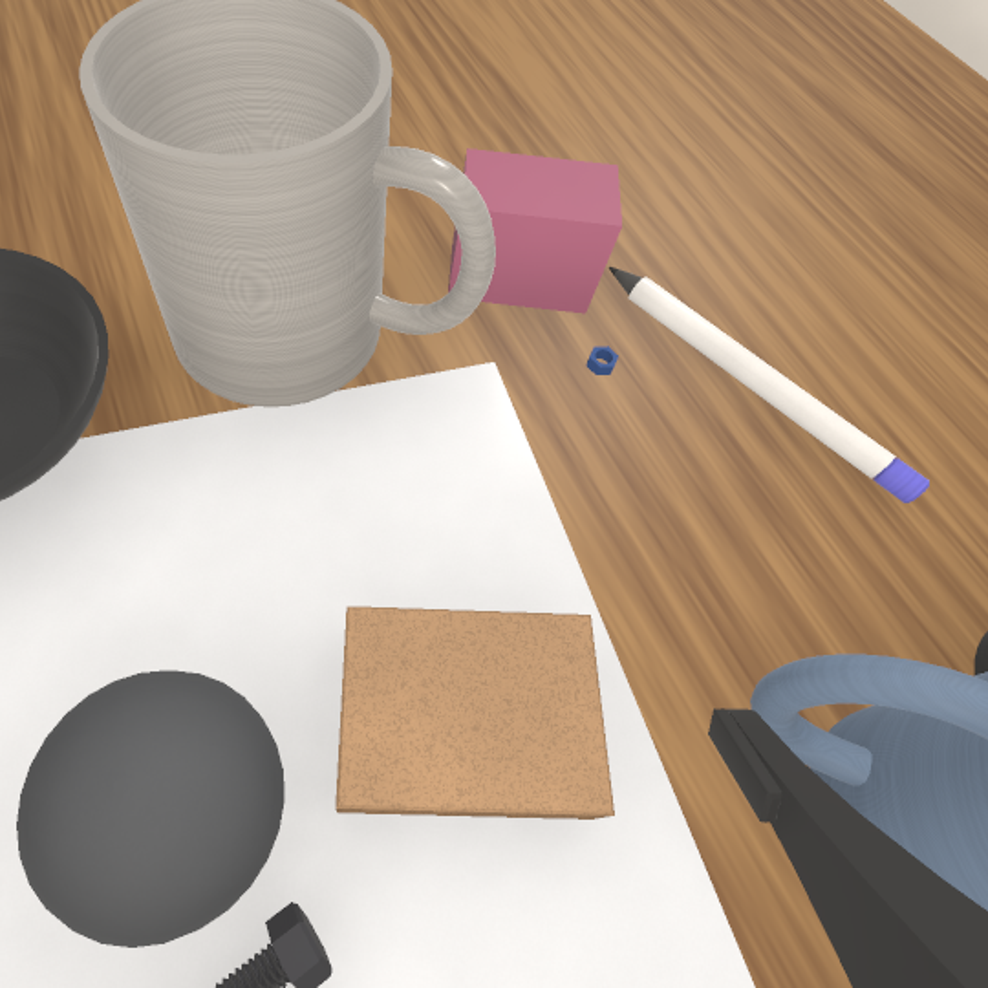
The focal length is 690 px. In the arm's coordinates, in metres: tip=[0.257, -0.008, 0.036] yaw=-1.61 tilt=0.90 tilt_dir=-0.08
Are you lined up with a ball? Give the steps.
Ball: pixel (150, 807)
Spot straight below the gripper: (338, 783)
Error right in the picture ≈ -0.035 m
Error up in the picture ≈ -0.007 m
Picture right, in the arm's axes = (cos(yaw), sin(yaw)) = (cos(-1.61), sin(-1.61)) = (-0.039, -0.999)
Picture up, in the arm's axes = (-sin(yaw), cos(yaw)) = (0.999, -0.039)
Move = error right × picture right + error up × picture up = -0.035 × (-0.039, -0.999) + (-0.007) × (0.999, -0.039) = (-0.006, 0.035) m
New position = tip + move = (0.257, -0.008) + (-0.006, 0.035) = (0.251, 0.027) m
Distance to move = √((-0.006)² + 0.035²) = 0.036 m
Lined up (within 0.02 m)? 0.036 ≥ 0.02, so no
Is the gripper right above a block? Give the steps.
Block: pixel (544, 227)
Spot straight below the gripper: (338, 783)
Error right in the picture ≈ 0.067 m
Error up in the picture ≈ 0.177 m
Picture right, in the arm's axes = (cos(yaw), sin(yaw)) = (cos(-1.61), sin(-1.61)) = (-0.039, -0.999)
Picture up, in the arm's axes = (-sin(yaw), cos(yaw)) = (0.999, -0.039)
Move = error right × picture right + error up × picture up = 0.067 × (-0.039, -0.999) + 0.177 × (0.999, -0.039) = (0.174, -0.074) m
New position = tip + move = (0.257, -0.008) + (0.174, -0.074) = (0.431, -0.082) m
Distance to move = √(0.174² + (-0.074)²) = 0.189 m
Lined up (within 0.02 m)? 0.189 ≥ 0.02, so no
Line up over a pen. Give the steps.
Pen: pixel (776, 388)
Spot straight below the gripper: (338, 783)
Error right in the picture ≈ 0.154 m
Error up in the picture ≈ 0.132 m
Picture right, in the arm's axes = (cos(yaw), sin(yaw)) = (cos(-1.61), sin(-1.61)) = (-0.039, -0.999)
Picture up, in the arm's axes = (-sin(yaw), cos(yaw)) = (0.999, -0.039)
Move = error right × picture right + error up × picture up = 0.154 × (-0.039, -0.999) + 0.132 × (0.999, -0.039) = (0.126, -0.159) m
New position = tip + move = (0.257, -0.008) + (0.126, -0.159) = (0.383, -0.167) m
Distance to move = √(0.126² + (-0.159)²) = 0.203 m
Lined up to begin with (within 0.02 m)? 0.203 ≥ 0.02, so no
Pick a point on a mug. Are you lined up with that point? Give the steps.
Mug: pixel (277, 222)
Spot straight below the gripper: (338, 783)
Error right in the picture ≈ -0.017 m
Error up in the picture ≈ 0.127 m
Picture right, in the arm's axes = (cos(yaw), sin(yaw)) = (cos(-1.61), sin(-1.61)) = (-0.039, -0.999)
Picture up, in the arm's axes = (-sin(yaw), cos(yaw)) = (0.999, -0.039)
Move = error right × picture right + error up × picture up = -0.017 × (-0.039, -0.999) + 0.127 × (0.999, -0.039) = (0.128, 0.012) m
New position = tip + move = (0.257, -0.008) + (0.128, 0.012) = (0.385, 0.004) m
Distance to move = √(0.128² + 0.012²) = 0.129 m
Lined up (within 0.02 m)? 0.129 ≥ 0.02, so no
